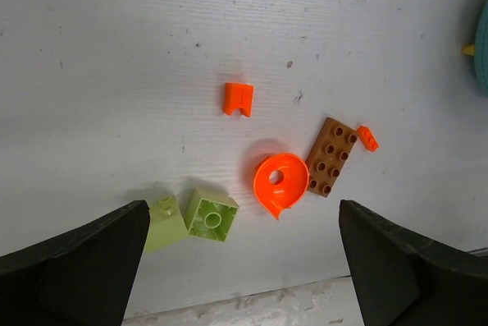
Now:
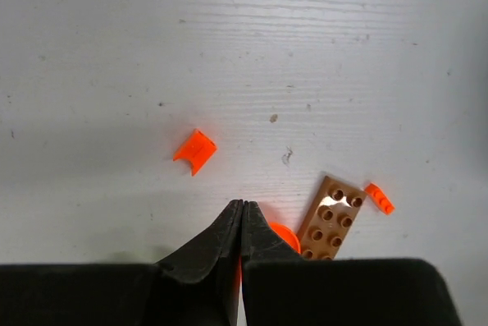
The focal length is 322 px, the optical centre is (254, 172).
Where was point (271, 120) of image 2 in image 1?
[288, 66]
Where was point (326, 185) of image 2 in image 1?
[328, 125]
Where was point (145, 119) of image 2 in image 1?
[183, 58]
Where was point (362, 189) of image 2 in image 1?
[355, 129]
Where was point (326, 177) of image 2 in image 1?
[327, 118]
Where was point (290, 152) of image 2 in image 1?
[301, 95]
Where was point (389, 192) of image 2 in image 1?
[375, 133]
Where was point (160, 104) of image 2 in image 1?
[197, 45]
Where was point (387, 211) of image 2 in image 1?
[373, 148]
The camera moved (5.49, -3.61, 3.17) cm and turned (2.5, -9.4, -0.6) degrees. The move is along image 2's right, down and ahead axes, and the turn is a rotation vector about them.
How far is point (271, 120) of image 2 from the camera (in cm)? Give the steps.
Same point in image 1: (288, 66)
Lens distortion: small
With the camera's turn undone = (288, 66) rotated by (-2.5, 9.4, 0.6) degrees = (343, 79)
Parallax in x = 343 - 271 = 72 px
Pixels from centre = 343 - 254 = 89 px
Depth = (focal length · move right - pixels from centre · move ahead) / parallax = (322 · 5.49 - 89 · 3.17) / 72 = (1767.78 - 282.13) / 72 = 1485.65 / 72 = 20.6 cm
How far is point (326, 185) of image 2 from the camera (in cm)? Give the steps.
Same point in image 1: (328, 125)
Lens distortion: small
With the camera's turn undone = (328, 125) rotated by (-2.5, 9.4, 0.6) degrees = (386, 138)
Parallax in x = 386 - 326 = 60 px
Pixels from centre = 386 - 254 = 132 px
Depth = (focal length · move right - pixels from centre · move ahead) / parallax = (322 · 5.49 - 132 · 3.17) / 60 = (1767.78 - 418.44) / 60 = 1349.34 / 60 = 22.5 cm
